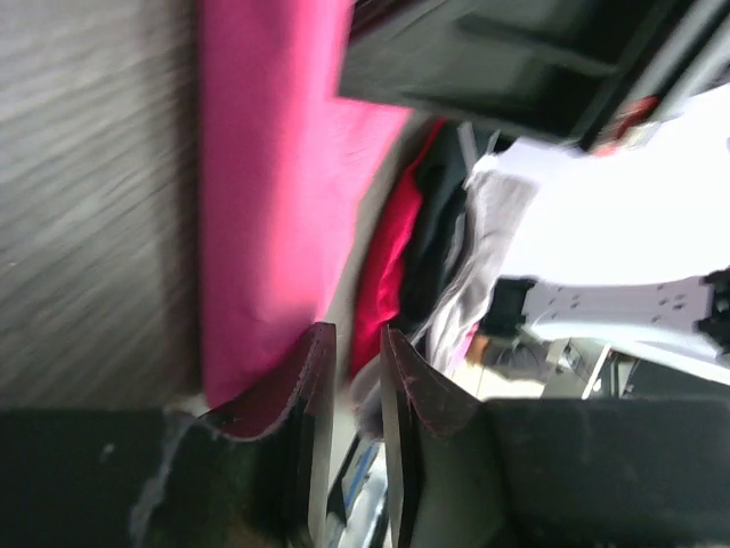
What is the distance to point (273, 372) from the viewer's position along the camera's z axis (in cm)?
9.8

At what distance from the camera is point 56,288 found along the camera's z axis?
0.222ft

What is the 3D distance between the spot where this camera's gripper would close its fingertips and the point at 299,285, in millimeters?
42

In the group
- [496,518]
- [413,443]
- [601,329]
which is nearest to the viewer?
[496,518]

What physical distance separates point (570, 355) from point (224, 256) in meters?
1.217

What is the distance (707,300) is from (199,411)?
1.489 feet

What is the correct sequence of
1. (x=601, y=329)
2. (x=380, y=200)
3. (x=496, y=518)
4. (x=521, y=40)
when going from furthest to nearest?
(x=601, y=329)
(x=380, y=200)
(x=521, y=40)
(x=496, y=518)

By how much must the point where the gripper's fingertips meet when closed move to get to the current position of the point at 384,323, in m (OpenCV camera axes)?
(0.014, 0.008, 0.101)

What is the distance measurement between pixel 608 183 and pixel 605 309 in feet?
1.277

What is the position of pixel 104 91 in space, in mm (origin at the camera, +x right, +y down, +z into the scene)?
(-39, -27, 66)

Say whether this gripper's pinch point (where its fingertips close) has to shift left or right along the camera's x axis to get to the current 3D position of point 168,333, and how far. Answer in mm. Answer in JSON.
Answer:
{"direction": "left", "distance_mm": 40}

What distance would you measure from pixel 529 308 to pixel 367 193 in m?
0.410

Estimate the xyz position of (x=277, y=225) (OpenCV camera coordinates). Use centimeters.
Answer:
(-1.8, -1.0, 9.1)

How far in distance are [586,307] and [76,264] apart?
1.702 ft

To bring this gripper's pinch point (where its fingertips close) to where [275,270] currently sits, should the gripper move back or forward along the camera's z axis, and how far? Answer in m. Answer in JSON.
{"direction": "back", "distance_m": 0.051}

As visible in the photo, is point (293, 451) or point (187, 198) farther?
point (187, 198)

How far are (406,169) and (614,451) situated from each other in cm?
22.8

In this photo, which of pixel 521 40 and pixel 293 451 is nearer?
pixel 293 451

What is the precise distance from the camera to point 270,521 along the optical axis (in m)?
0.062

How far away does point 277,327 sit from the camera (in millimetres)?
112

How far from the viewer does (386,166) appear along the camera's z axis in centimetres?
22.0

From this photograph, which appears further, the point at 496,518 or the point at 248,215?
the point at 248,215

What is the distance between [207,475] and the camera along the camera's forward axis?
0.039 meters

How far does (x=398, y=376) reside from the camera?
9.6cm

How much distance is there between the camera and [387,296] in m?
0.242

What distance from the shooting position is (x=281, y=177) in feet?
0.281

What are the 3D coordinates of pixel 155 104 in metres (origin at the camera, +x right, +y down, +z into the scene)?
(-0.036, -0.029, 0.076)
